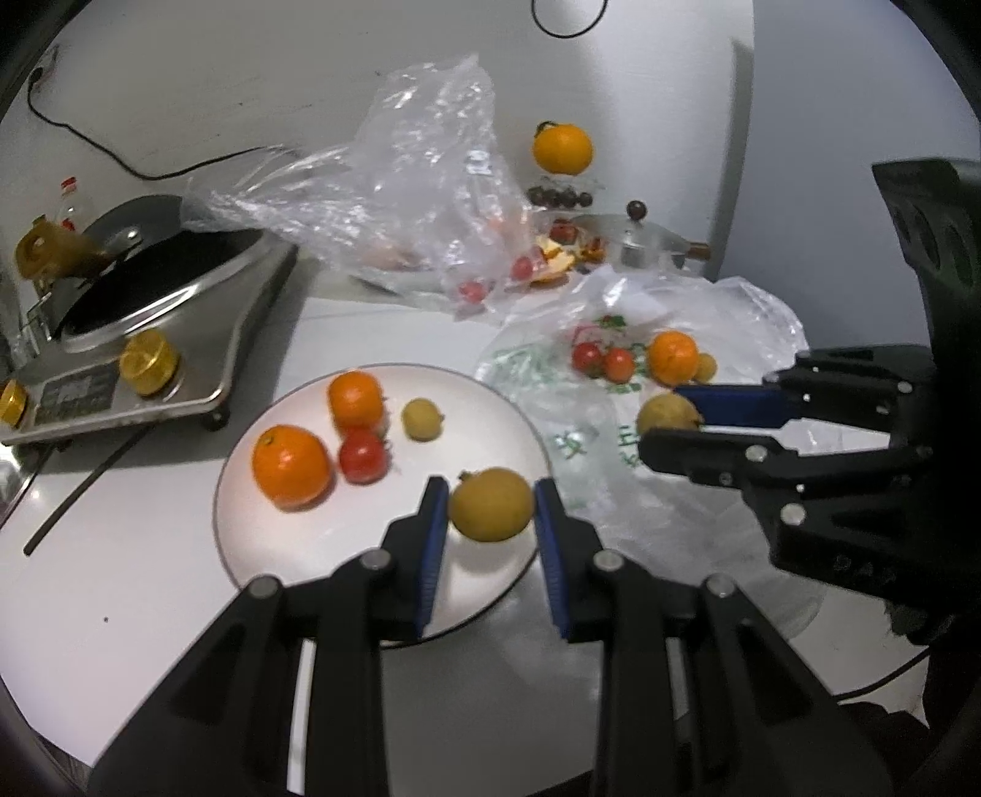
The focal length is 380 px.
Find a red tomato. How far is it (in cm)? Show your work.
Position in the image: (362, 458)
Endpoints: (363, 428), (363, 484)
Apparent size = 484 - 428 = 56 px
Actual size ~ 3.0 cm
Distance from the camera = focal length * actual size / apparent size = 380 * 3.0 / 56 = 20.4 cm
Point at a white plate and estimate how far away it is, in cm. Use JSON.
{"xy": [485, 433], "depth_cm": 22.2}
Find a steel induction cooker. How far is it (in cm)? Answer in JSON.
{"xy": [189, 294], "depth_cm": 22.2}
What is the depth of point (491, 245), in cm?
34.5
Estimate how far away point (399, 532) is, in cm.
9.2
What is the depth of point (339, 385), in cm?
20.6
